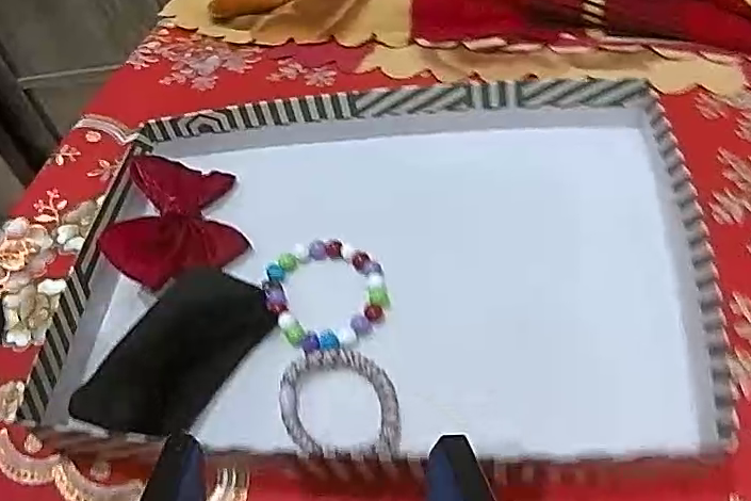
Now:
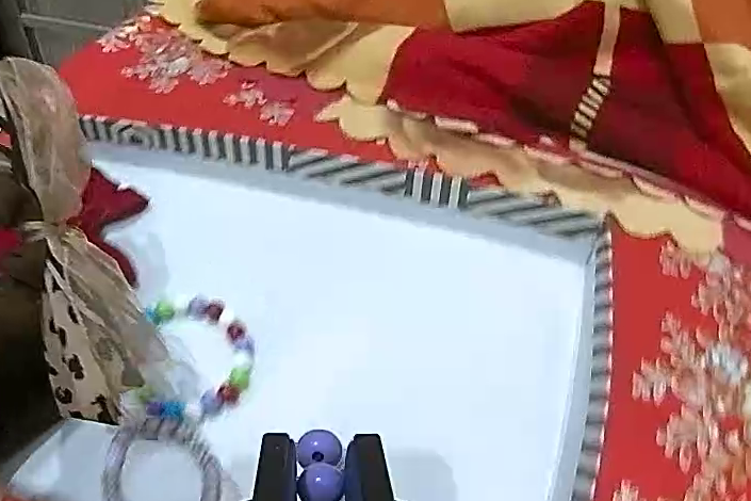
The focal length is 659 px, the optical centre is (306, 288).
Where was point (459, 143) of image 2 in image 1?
[493, 58]
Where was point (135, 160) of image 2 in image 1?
[211, 146]
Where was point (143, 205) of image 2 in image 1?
[231, 182]
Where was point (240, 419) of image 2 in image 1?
[389, 329]
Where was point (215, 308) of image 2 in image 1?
[334, 246]
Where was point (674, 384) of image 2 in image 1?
[748, 204]
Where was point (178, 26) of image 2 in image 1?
[196, 30]
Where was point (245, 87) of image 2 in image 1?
[283, 64]
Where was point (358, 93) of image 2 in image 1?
[388, 40]
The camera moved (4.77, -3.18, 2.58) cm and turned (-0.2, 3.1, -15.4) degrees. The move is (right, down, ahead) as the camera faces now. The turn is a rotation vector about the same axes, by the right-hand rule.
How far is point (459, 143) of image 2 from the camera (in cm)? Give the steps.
Same point in image 1: (493, 58)
Lens distortion: too large to triangulate
Depth ≈ 41.4 cm
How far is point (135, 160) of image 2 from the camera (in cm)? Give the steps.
Same point in image 1: (211, 146)
Lens distortion: small
Without the rotation = (211, 146) rotated by (0.2, -3.1, 15.4) degrees = (217, 117)
Parallax in x = 217 - 135 = 82 px
Pixels from centre = 217 - 306 = -89 px
Depth = (focal length · move right - pixels from centre · move ahead) / parallax = (659 · 4.77 - (-89) · 2.58) / 82 = (3143.43 - (-229.62)) / 82 = 3373.05 / 82 = 41.1 cm
